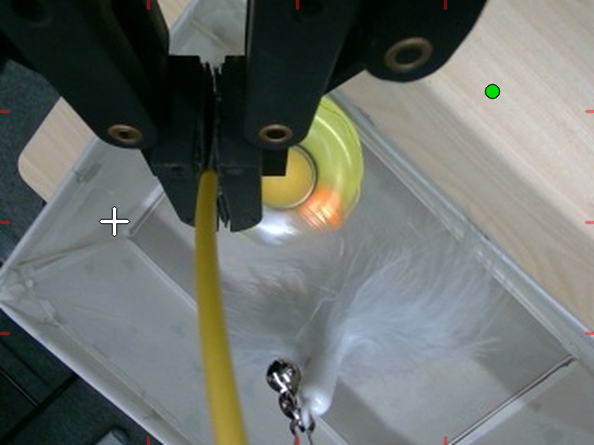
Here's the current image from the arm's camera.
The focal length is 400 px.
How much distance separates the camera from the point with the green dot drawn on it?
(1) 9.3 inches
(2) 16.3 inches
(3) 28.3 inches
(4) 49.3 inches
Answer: (2)
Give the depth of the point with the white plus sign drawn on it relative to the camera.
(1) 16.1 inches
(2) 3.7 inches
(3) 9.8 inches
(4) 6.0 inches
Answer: (1)
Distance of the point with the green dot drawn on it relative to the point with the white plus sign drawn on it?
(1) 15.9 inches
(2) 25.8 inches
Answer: (1)
